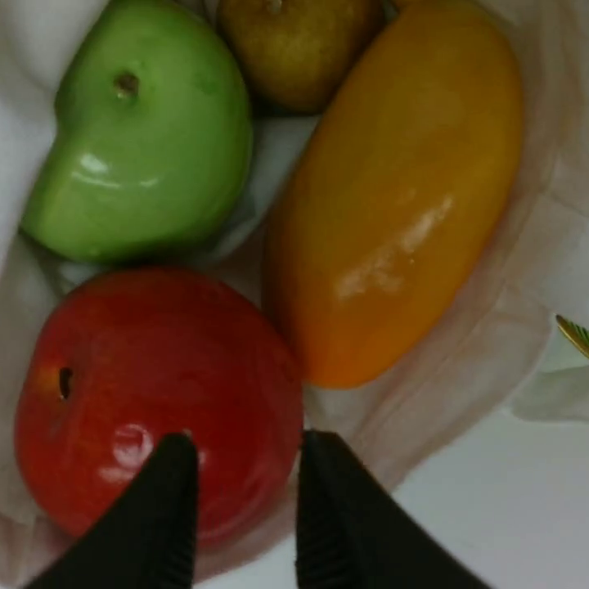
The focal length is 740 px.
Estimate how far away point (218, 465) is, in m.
0.171
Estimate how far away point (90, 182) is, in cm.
19.1
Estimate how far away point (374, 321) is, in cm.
20.7
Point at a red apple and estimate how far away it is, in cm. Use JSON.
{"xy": [161, 358], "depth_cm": 17.3}
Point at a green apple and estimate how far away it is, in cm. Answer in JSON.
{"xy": [143, 174], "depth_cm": 19.3}
